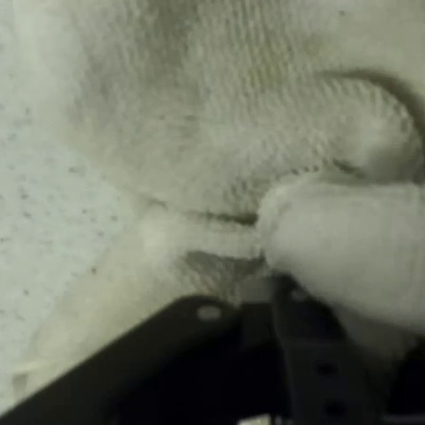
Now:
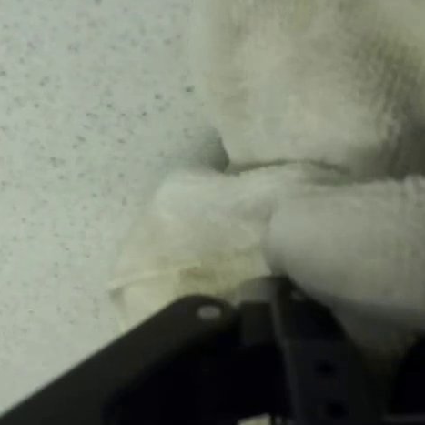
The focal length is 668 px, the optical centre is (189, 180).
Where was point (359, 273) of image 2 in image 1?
moved
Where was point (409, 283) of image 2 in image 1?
moved
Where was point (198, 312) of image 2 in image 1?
on the gripper
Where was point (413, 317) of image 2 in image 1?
on the gripper
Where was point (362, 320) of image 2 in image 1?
on the gripper
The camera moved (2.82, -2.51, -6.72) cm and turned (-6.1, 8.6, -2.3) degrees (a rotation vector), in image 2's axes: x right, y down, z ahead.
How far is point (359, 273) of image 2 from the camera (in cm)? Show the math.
Same point in image 1: it moved, so can't triangulate
Depth by eye ~ 12.2 cm
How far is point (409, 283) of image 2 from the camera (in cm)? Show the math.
Same point in image 1: it moved, so can't triangulate
Depth by eye ~ 11.6 cm
